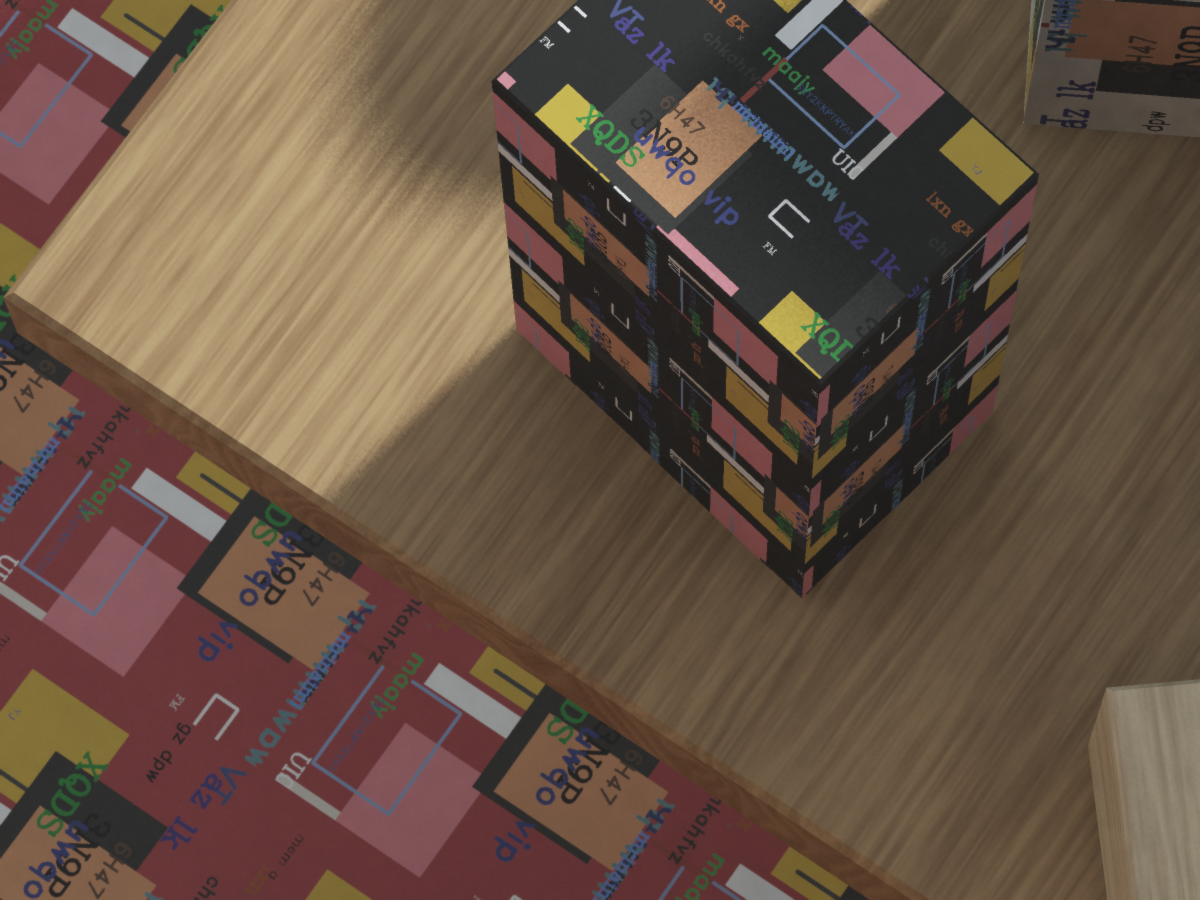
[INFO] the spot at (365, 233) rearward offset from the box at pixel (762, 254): 17.0 centimeters
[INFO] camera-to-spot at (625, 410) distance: 111.8 centimeters
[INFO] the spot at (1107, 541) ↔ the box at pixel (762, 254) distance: 17.8 centimeters
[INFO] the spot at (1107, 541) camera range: 112.5 centimeters
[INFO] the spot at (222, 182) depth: 115.6 centimeters
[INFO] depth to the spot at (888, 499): 111.4 centimeters
